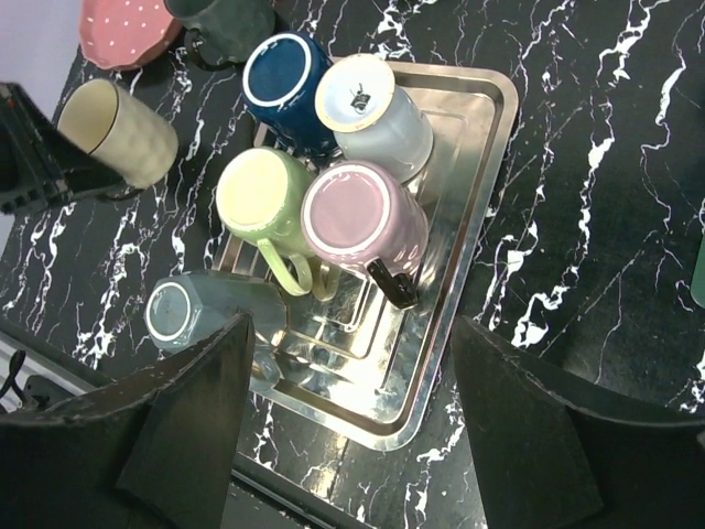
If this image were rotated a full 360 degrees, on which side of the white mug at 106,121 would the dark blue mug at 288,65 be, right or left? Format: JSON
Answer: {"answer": "right"}
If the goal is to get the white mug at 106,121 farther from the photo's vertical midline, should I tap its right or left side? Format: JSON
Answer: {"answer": "right"}
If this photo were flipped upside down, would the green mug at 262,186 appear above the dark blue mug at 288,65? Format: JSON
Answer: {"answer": "yes"}
